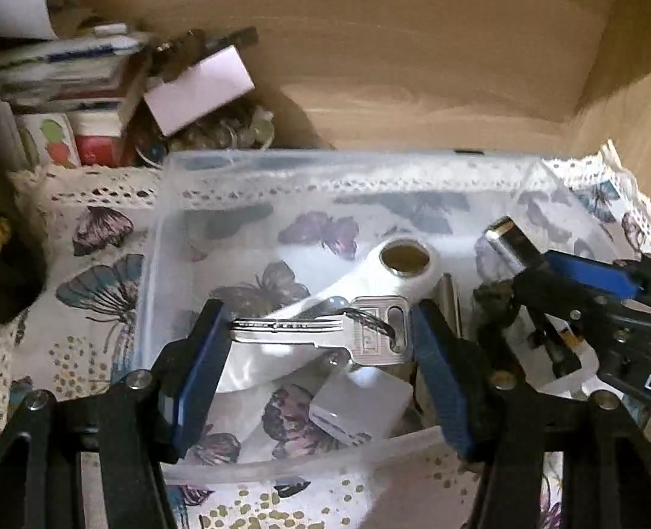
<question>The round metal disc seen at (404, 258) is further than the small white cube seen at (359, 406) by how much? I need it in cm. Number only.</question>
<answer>5.8</answer>
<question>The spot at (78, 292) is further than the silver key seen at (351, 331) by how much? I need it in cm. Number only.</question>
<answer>6.5</answer>
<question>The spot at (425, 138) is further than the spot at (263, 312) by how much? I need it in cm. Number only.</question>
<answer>17.2</answer>
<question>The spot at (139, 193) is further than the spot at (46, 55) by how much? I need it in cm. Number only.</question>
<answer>8.0</answer>
